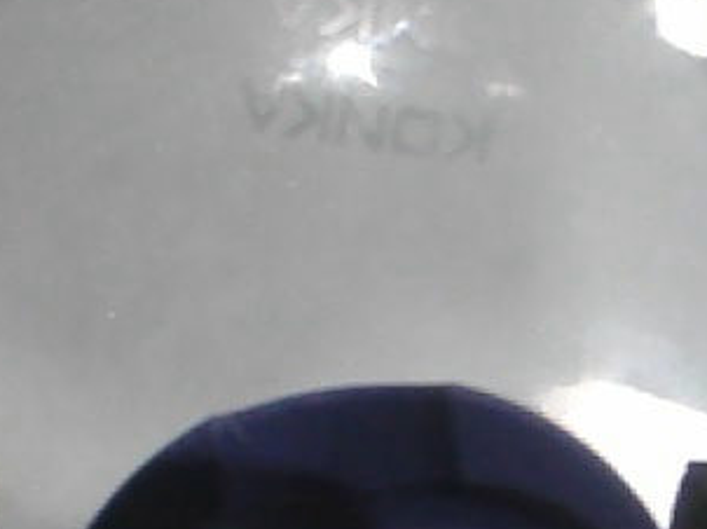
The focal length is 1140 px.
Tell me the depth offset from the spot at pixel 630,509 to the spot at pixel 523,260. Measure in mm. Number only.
58
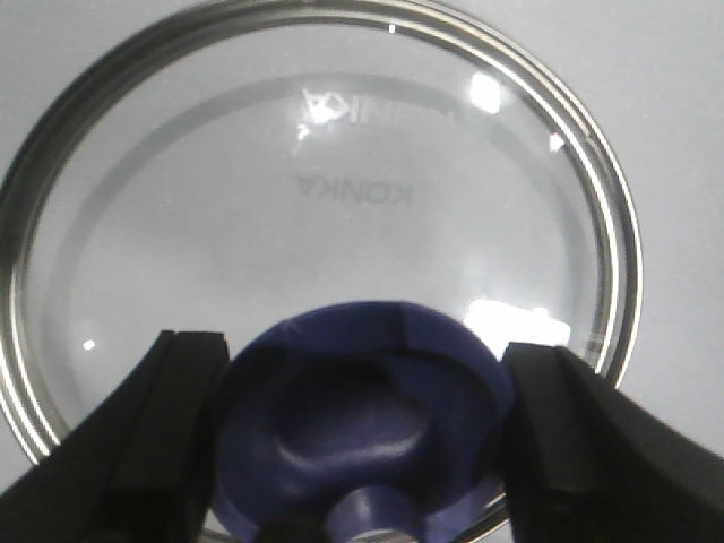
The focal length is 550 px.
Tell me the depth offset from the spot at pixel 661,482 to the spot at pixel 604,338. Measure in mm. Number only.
94
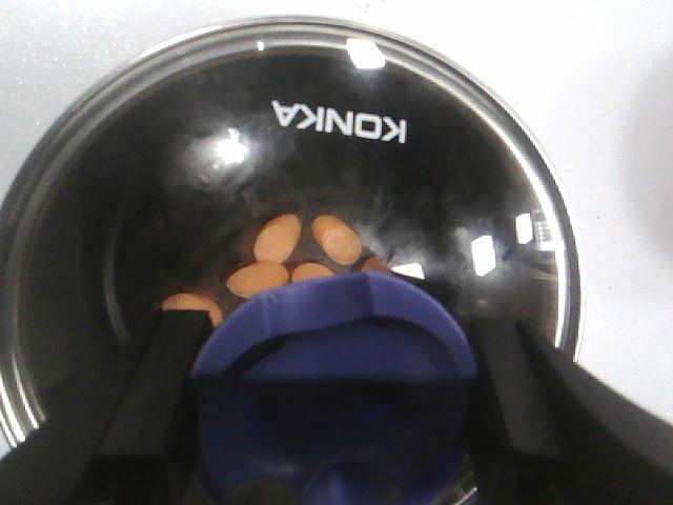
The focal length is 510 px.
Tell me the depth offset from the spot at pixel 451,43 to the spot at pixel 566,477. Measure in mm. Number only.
-182
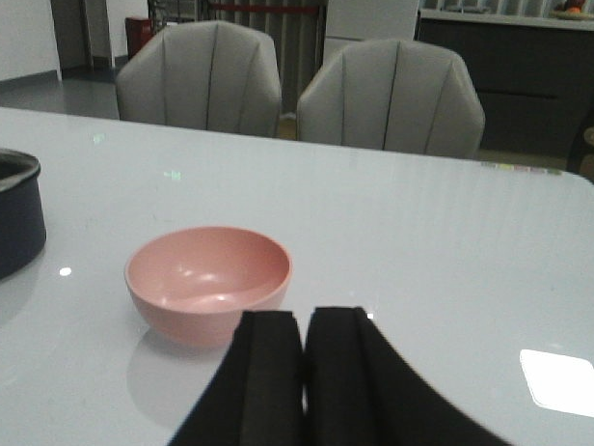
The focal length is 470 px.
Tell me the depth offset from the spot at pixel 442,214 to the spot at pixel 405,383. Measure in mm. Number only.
-572
